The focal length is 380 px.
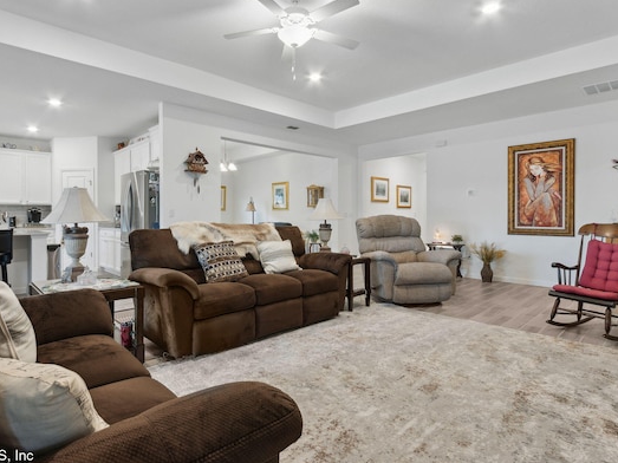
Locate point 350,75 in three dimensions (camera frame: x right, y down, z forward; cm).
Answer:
(49, -192, 466)

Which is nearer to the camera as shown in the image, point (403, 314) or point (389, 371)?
point (389, 371)

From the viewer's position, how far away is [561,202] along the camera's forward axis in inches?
228

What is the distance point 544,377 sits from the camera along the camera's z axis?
2.64m

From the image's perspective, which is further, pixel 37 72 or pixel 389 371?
pixel 37 72

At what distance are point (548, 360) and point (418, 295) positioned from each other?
1.69m

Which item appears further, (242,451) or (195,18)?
(195,18)

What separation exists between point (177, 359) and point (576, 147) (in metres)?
5.97

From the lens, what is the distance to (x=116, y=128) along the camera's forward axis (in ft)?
20.4

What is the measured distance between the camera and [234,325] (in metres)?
3.00

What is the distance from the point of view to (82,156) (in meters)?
6.92

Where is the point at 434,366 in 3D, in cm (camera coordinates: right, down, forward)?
(88, 96, 277)

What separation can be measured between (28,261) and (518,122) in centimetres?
728

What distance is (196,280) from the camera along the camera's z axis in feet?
10.8

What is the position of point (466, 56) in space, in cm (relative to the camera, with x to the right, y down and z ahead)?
(169, -191, 423)

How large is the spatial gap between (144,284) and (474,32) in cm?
376

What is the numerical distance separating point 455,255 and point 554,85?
2.23 metres

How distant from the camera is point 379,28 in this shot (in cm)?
357

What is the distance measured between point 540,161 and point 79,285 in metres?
6.28

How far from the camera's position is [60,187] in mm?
6912

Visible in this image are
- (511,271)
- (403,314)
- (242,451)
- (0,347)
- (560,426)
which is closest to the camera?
(242,451)

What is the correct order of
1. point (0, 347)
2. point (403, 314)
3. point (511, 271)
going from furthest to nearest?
point (511, 271), point (403, 314), point (0, 347)

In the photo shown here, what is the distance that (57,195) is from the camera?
6.99 m
